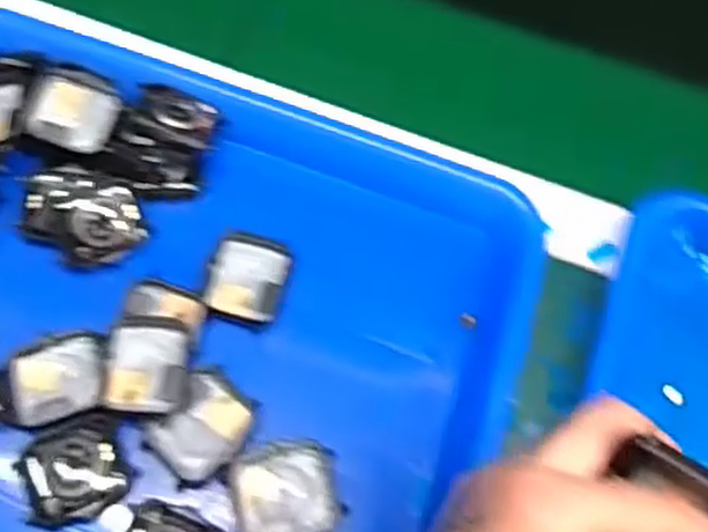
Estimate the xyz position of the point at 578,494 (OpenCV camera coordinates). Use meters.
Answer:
(0.063, 0.063, 0.272)

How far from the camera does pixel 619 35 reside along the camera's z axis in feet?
3.77

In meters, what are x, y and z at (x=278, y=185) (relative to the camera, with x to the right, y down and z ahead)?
(-0.040, -0.043, 0.449)

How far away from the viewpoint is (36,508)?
369 mm

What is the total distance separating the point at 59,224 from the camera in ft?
1.32

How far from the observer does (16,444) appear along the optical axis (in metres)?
0.38

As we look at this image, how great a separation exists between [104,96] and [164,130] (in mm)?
35

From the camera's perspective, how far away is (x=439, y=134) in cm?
71.5

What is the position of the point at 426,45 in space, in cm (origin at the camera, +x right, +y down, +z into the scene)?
(5.7, -17.8, 68.5)

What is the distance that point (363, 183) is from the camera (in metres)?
0.45

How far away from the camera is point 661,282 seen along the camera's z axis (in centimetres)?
43.2

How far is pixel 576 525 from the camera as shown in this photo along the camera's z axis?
0.888ft

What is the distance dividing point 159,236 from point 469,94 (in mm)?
352

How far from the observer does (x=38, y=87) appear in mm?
411
